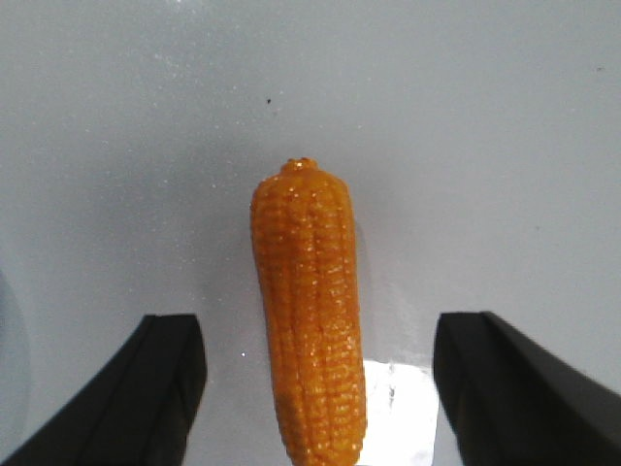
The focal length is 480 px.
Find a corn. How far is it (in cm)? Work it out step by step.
Location: (303, 216)
Edge pixels: (266, 316), (358, 310)
Size in the image = √((358 − 266)² + (316 − 310)²) = 92 px
Physical size ≈ 3.7 cm
Distance from the camera = focal length × physical size / size in the image = 480 × 3.7 / 92 = 19.3 cm
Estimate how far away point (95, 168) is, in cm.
23.0
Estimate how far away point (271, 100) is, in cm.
23.3
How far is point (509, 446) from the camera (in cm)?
7.5
